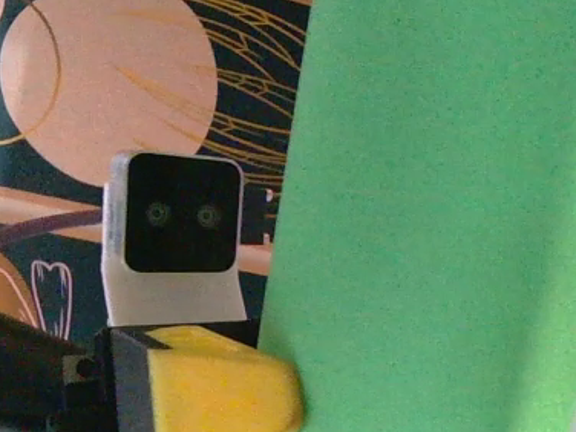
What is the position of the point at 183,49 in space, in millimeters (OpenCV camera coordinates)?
(-127, -204, 796)

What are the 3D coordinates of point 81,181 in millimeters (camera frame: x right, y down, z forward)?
(-248, -39, 777)

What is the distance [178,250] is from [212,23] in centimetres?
63.4

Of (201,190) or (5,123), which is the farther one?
(5,123)

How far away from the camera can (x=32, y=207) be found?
0.77 metres

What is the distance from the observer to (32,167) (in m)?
0.77

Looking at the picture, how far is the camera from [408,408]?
0.08 metres

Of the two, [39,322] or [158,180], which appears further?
[39,322]

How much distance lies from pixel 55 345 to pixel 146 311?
77 mm

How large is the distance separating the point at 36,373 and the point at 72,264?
1.697ft

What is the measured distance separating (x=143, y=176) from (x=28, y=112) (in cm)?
62.7

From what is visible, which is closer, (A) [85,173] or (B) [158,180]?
(B) [158,180]

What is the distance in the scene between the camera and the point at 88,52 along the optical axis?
789mm

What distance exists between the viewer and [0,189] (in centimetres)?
76.5

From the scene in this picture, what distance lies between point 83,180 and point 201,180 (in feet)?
1.95

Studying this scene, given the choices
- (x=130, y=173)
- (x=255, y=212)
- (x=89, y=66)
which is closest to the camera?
(x=130, y=173)

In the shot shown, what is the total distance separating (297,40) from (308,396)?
0.75 metres

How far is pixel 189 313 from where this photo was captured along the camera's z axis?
21.7 cm

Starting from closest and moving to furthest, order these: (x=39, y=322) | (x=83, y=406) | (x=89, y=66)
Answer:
(x=83, y=406) < (x=39, y=322) < (x=89, y=66)

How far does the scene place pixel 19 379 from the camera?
0.25 meters

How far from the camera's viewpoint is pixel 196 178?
224 mm

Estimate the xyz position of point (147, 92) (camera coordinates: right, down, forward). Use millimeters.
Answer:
(-170, -150, 791)

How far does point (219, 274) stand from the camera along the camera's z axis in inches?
8.90
